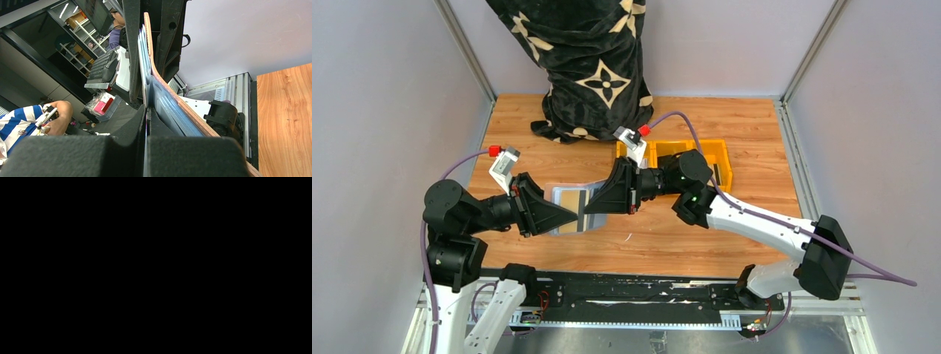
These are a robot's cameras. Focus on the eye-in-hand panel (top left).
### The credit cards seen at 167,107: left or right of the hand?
Right.

